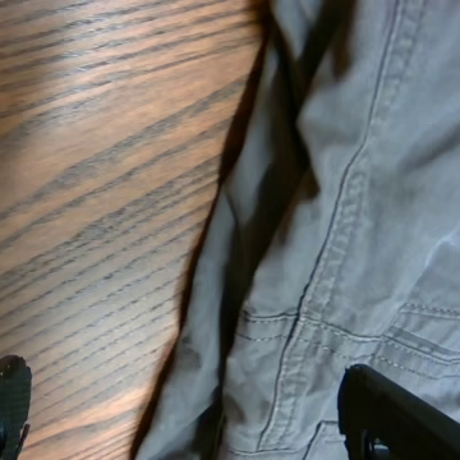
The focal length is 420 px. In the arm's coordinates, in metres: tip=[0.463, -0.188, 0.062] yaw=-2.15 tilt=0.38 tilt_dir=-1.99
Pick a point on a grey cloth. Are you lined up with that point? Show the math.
Grey cloth: pixel (398, 253)
Going straight down, the gripper lands at: (119, 256)
Gap right in the image ~ 0.096 m
Gap up in the image ~ 0.003 m
Image right, in the arm's axes = (cos(yaw), sin(yaw)) = (cos(-2.15), sin(-2.15)) = (-0.547, -0.837)
Image up, in the arm's axes = (-sin(yaw), cos(yaw)) = (0.837, -0.547)
Move = gap right * image right + gap up * image up = 0.096 * (-0.547, -0.837) + 0.003 * (0.837, -0.547) = (-0.050, -0.082) m
Goal = tip + move = (0.463, -0.188) + (-0.050, -0.082) = (0.413, -0.270) m
Length of the move = sqrt((-0.050)**2 + (-0.082)**2) = 0.096 m
Lined up (within 0.02 m)? 0.096 >= 0.02, so no
